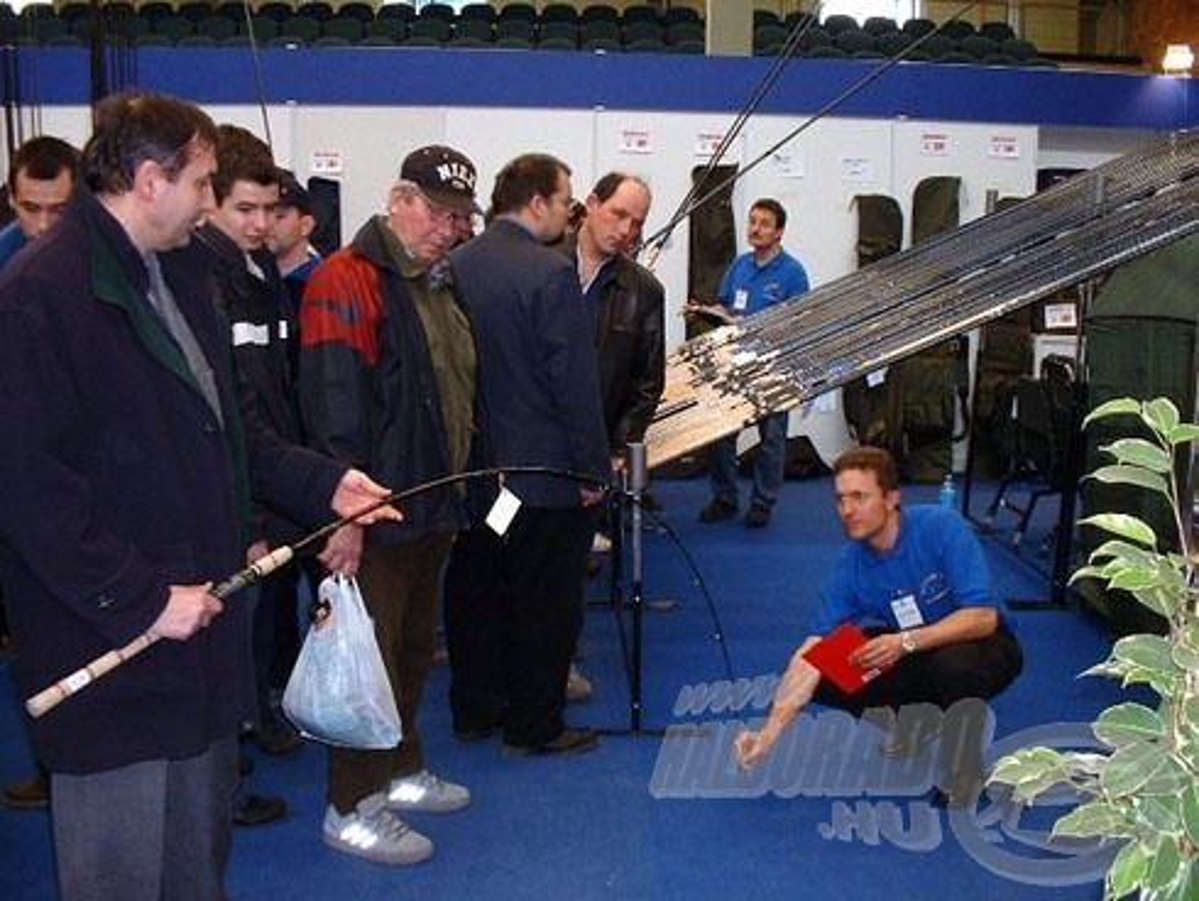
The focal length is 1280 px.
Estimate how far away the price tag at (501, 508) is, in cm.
290.8
